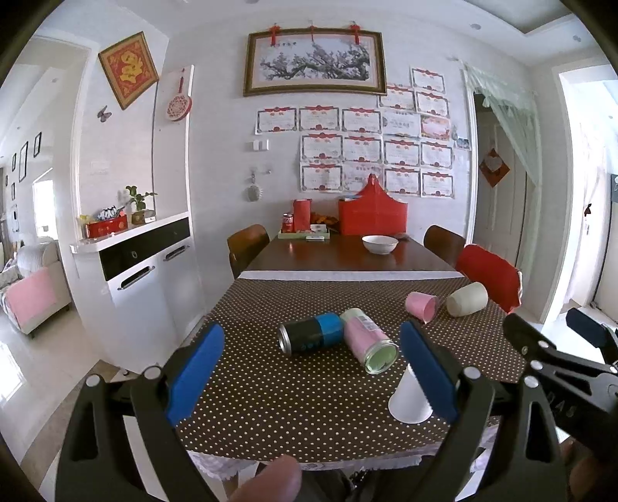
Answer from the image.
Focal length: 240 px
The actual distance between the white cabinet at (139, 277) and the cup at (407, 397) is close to 1323 millimeters.
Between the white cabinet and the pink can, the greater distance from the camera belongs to the white cabinet.
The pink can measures 66 millimeters across.
